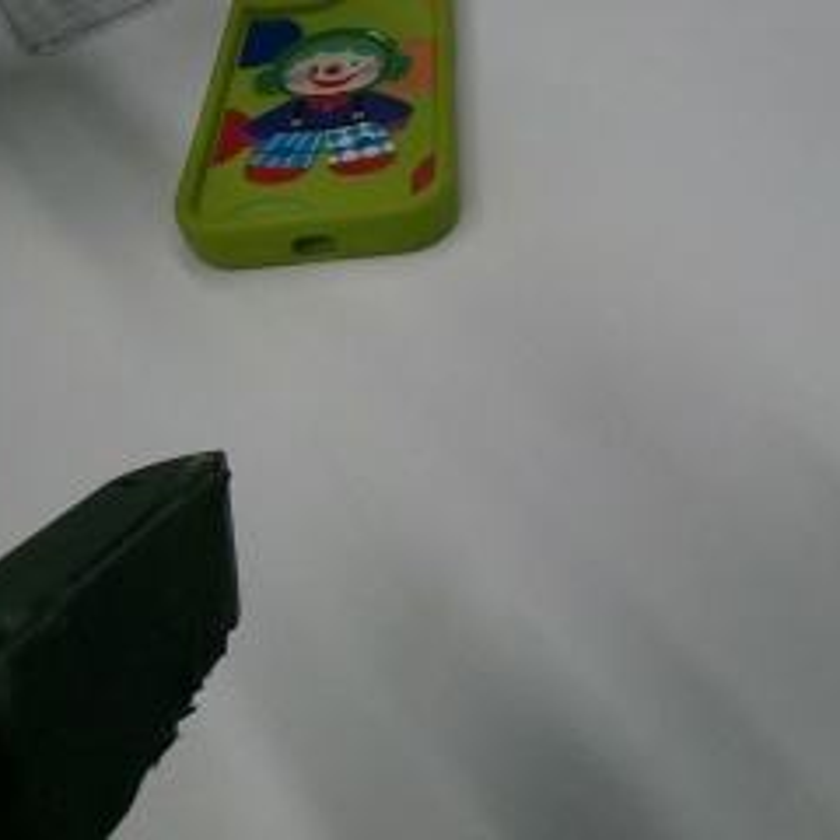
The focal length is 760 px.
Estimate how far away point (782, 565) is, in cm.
14.8
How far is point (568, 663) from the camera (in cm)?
14.1
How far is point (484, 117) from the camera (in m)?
0.23
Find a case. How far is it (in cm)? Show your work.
Location: (320, 120)
Edges: (197, 134), (453, 134)
Size in the image = 453 - 197 = 256 px
Physical size ≈ 7.5 cm
Depth = focal length · physical size / size in the image = 760 · 7.5 / 256 = 22.3 cm
